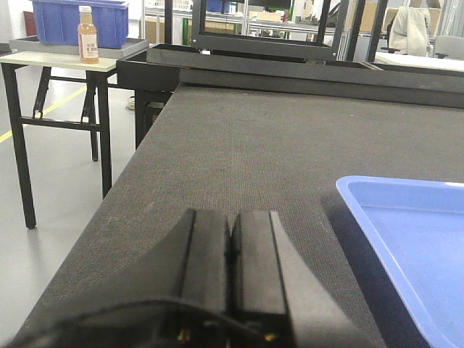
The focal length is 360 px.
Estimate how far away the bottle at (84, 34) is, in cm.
114.0
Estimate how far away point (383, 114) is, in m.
0.841
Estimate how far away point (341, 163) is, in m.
0.547
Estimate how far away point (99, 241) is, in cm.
32.4
